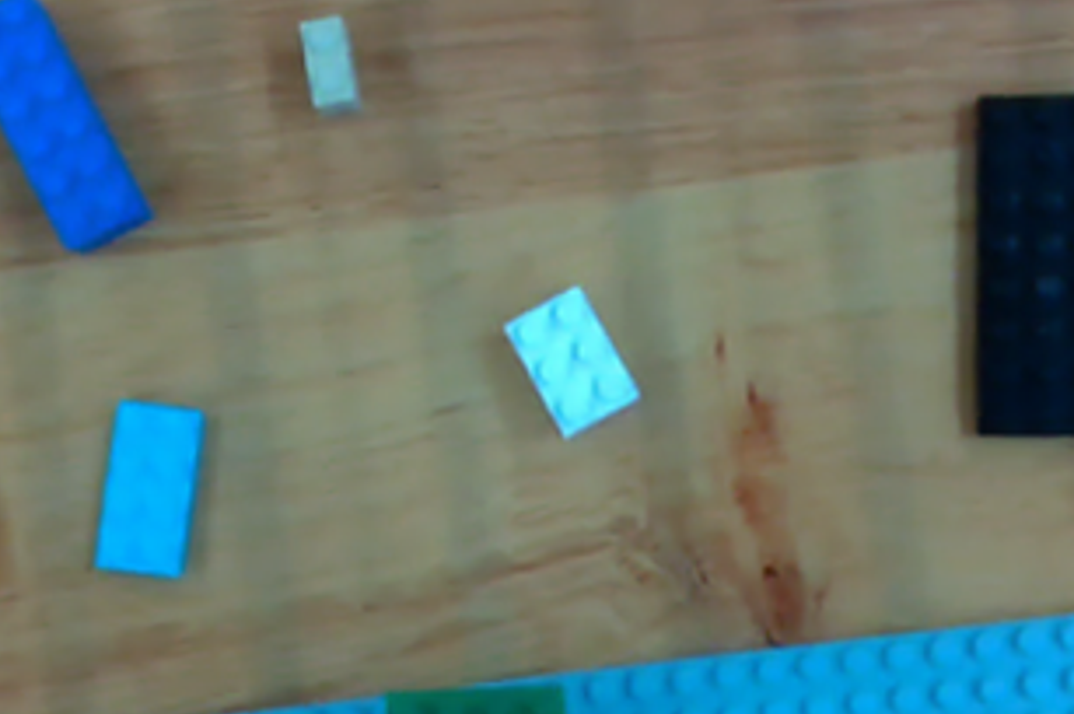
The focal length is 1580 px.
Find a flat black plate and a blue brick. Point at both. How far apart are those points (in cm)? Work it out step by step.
Flat black plate: at (1061, 264), depth ≈ 28.6 cm
Blue brick: at (57, 117), depth ≈ 28.6 cm
Offset in the image plane ≈ 18.3 cm
Depth offset = 28.6 − 28.6 = 0.0 cm
Total distance = √(offset in the image plane² + depth offset²) = √(18.3² + 0.0²) = 18.3 cm
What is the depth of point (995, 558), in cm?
29.1
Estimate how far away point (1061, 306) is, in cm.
28.6
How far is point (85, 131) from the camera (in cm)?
28.6
